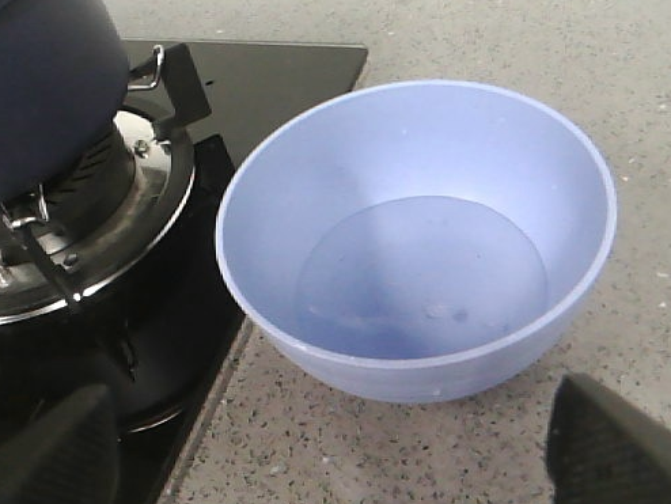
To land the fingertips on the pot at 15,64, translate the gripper 0.13 meters to the left, 0.04 meters up and 0.18 meters forward.
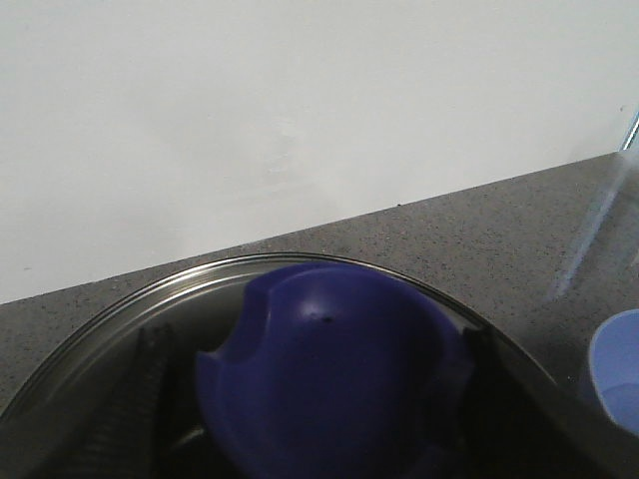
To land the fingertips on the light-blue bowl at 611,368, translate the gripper 0.19 meters to the right, 0.13 meters down and 0.17 meters forward.
